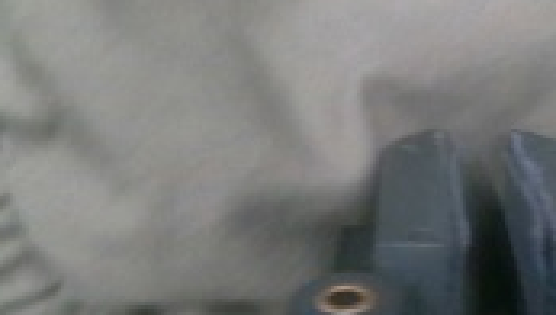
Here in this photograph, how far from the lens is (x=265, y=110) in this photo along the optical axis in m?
0.140

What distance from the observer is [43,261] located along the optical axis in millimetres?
154

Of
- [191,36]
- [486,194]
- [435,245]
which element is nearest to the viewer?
[435,245]

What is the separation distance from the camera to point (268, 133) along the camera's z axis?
13.6 cm

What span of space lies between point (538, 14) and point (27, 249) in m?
0.116

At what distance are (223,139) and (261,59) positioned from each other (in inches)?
0.80

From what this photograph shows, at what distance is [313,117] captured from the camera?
0.133 meters

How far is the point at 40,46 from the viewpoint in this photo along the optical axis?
0.518 feet

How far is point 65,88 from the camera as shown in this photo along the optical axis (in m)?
0.156

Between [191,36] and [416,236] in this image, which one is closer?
[416,236]

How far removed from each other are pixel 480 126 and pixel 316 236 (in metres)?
0.036

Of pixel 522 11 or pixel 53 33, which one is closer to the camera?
pixel 522 11

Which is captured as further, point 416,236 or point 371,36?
point 371,36

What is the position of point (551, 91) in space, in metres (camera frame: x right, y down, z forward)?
(0.050, -0.012, 0.123)

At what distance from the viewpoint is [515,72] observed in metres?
0.123

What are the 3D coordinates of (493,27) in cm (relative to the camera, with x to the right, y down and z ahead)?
(4.0, -2.4, 12.5)

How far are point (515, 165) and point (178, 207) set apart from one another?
6.5 centimetres

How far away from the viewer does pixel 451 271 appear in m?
0.079

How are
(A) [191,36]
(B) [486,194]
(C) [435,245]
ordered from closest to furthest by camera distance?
(C) [435,245] < (B) [486,194] < (A) [191,36]

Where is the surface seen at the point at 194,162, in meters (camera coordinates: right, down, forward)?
(-0.015, 0.001, 0.140)

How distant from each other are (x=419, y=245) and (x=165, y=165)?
0.241 feet

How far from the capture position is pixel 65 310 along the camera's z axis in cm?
14.9

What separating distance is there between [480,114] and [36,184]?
94 mm
